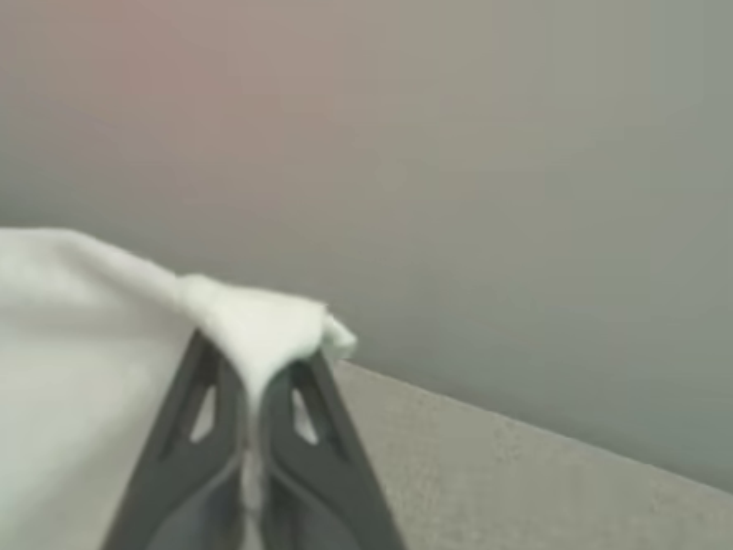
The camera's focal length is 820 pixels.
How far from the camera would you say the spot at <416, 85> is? Approximately 46.1cm
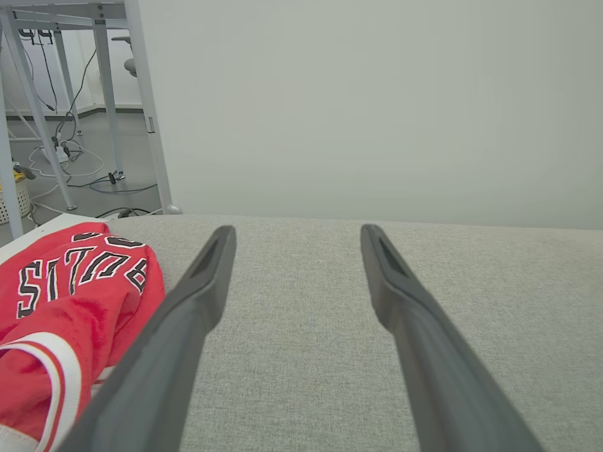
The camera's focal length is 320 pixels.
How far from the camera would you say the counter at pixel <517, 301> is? Approximately 33.2cm
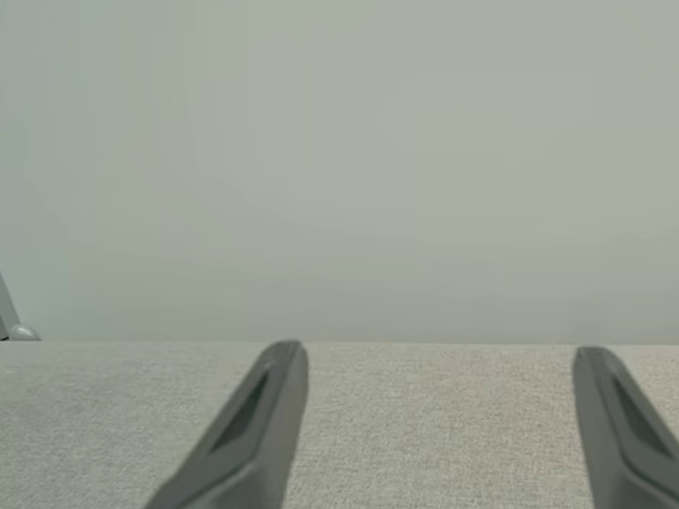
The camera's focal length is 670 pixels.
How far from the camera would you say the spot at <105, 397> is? Approximately 47.3cm
